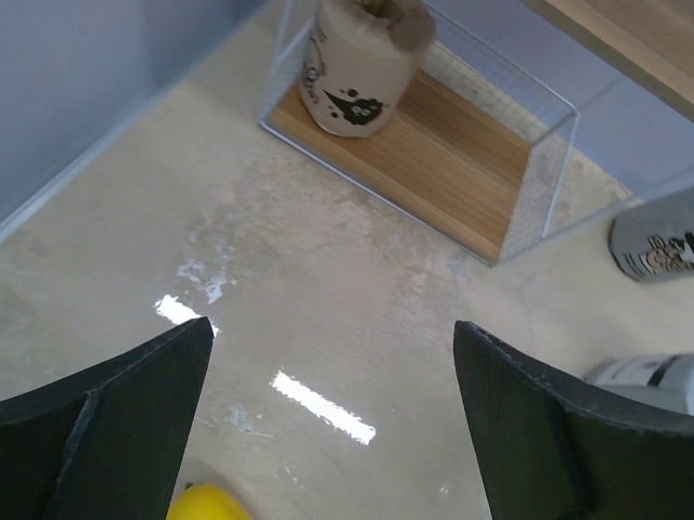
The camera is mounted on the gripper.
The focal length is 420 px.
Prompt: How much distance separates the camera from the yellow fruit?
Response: 11.0 inches

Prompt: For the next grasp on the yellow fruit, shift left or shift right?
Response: left

